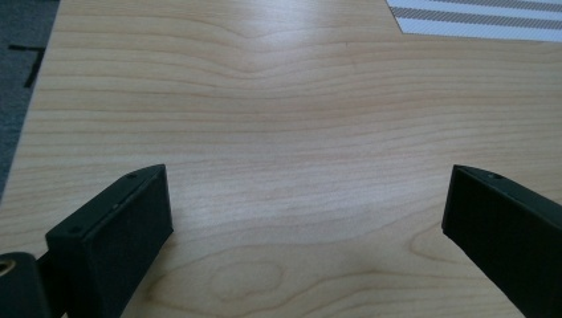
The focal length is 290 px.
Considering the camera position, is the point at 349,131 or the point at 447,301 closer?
the point at 447,301

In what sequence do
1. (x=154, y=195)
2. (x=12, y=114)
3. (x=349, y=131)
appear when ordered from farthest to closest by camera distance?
(x=12, y=114) > (x=349, y=131) > (x=154, y=195)

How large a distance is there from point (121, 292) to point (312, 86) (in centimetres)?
11.7

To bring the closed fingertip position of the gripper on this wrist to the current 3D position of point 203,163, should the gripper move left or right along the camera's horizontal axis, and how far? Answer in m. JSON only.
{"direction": "left", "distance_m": 0.041}

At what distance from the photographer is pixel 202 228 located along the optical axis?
0.104 m

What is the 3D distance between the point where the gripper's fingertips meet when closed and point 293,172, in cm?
0.9

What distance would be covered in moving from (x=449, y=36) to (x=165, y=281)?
0.217 metres

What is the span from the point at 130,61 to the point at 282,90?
2.81 inches

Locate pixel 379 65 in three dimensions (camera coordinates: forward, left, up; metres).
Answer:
(0.163, -0.056, 0.053)

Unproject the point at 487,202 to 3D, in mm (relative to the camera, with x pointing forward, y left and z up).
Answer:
(77, -55, -12)

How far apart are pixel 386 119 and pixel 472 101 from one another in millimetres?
62

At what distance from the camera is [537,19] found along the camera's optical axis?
0.738 ft

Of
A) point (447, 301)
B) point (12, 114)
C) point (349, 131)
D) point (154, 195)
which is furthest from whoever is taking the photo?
point (12, 114)

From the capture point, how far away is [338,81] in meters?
0.151

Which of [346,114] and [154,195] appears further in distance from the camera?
[346,114]

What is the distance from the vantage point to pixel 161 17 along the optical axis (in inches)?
5.81

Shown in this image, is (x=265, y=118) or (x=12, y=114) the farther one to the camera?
(x=12, y=114)

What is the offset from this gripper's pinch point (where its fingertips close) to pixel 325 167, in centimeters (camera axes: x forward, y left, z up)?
(1.1, -1.0, 0.4)

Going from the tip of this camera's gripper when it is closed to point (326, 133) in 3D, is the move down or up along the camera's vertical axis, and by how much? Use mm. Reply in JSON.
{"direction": "up", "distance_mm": 20}

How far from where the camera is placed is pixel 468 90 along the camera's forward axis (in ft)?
0.552

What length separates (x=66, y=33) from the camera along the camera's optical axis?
13.2 centimetres

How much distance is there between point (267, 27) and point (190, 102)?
67 millimetres

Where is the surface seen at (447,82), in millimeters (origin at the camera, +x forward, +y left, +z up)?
(168, -97, 45)

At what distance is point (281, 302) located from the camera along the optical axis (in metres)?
0.097

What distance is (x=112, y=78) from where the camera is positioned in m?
0.125

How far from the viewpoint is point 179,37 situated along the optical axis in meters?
0.144

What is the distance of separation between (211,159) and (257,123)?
2.7 centimetres
